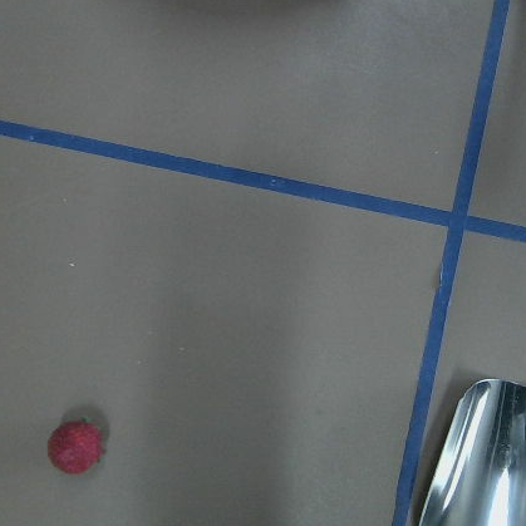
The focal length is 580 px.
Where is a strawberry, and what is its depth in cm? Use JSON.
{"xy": [75, 442], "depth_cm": 35.2}
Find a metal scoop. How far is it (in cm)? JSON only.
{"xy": [507, 471], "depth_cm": 35.3}
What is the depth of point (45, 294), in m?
0.38
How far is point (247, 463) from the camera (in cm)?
37.0
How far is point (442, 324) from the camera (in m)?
0.37
